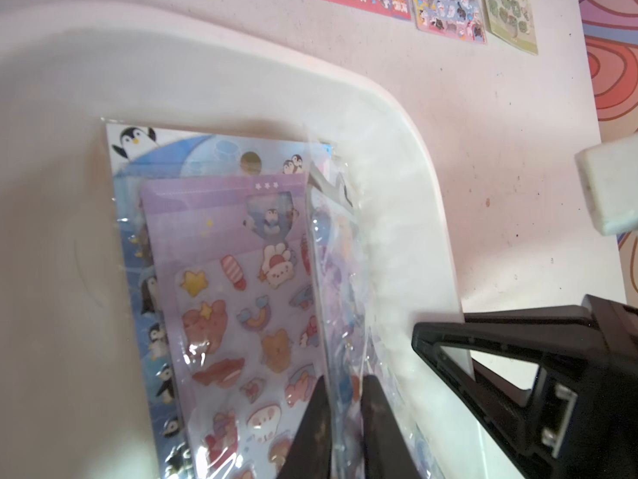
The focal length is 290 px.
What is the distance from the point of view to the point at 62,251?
0.405ft

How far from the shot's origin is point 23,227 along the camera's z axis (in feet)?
0.389

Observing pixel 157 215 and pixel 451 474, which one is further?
pixel 451 474

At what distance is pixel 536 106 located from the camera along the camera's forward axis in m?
0.310

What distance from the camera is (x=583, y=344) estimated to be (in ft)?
0.332

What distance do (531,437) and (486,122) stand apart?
0.247 m

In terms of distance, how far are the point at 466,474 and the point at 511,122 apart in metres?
0.294

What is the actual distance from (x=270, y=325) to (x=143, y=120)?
3.82 inches

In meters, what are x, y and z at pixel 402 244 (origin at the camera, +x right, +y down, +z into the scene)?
(0.049, 0.002, 0.163)

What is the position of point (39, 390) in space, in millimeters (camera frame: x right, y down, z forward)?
(-104, 53, 122)

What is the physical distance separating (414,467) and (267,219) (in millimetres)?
104

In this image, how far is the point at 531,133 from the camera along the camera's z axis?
301 millimetres

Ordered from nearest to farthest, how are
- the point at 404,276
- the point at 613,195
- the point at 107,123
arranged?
1. the point at 613,195
2. the point at 107,123
3. the point at 404,276

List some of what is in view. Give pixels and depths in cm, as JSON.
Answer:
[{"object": "blue penguin sheet", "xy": [145, 154], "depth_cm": 11.8}, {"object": "lilac sheet", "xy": [235, 296], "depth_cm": 13.5}]

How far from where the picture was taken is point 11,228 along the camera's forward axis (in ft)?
0.386

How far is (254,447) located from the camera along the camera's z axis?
136 millimetres

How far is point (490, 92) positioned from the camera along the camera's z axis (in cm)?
27.0

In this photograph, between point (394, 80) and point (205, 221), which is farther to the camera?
point (394, 80)
